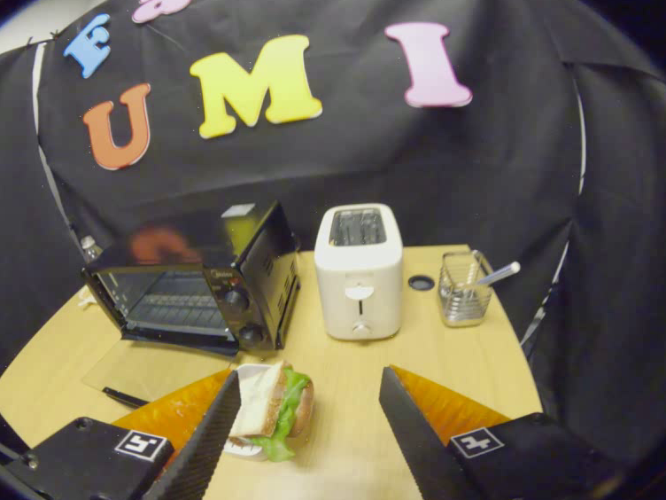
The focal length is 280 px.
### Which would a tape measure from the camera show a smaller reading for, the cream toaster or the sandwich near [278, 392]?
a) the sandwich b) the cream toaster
a

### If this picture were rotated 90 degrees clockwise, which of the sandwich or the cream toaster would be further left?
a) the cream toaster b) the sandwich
b

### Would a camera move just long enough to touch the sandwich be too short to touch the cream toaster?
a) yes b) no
a

